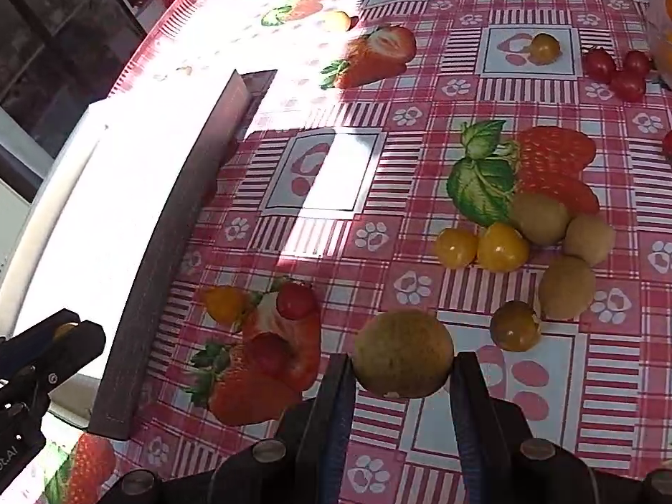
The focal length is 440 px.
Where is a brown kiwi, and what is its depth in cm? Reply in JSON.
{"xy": [404, 353], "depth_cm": 11.1}
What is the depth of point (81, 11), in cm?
135.3
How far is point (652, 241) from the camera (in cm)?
19.4
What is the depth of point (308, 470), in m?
0.074
